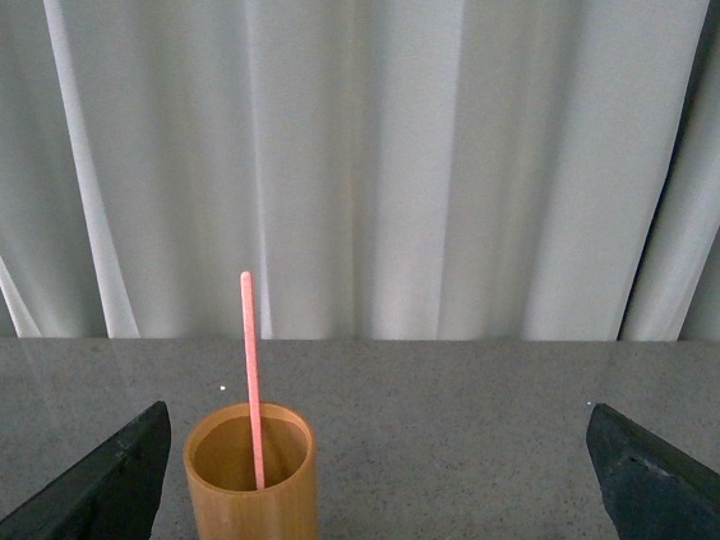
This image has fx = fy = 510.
TCP advance needed to reach the chopstick at (252,373) (cm):
19.6
the chopstick at (252,373) horizontal offset from tool tip (cm):
5.9 to the left
sideways and up-down fingertip shift to the holder at (252,526) (cm):
5.2 to the left, 18.9 down
